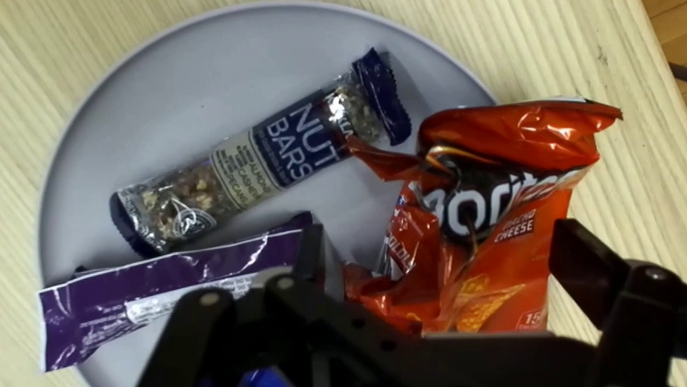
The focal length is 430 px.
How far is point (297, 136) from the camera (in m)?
0.204
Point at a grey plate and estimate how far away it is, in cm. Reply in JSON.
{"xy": [246, 57], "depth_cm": 21.4}
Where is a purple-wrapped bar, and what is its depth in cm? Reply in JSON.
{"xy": [109, 301], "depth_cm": 20.7}
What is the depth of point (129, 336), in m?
0.244
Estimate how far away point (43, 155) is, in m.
0.227
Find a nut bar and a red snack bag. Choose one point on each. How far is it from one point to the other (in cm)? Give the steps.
Nut bar: pixel (167, 209), depth ≈ 21.1 cm
Red snack bag: pixel (499, 164), depth ≈ 15.4 cm
Offset in the image plane ≈ 14.4 cm
Depth offset = 21.1 - 15.4 = 5.7 cm
Distance = √(offset in the image plane² + depth offset²) = √(14.4² + 5.7²) = 15.5 cm
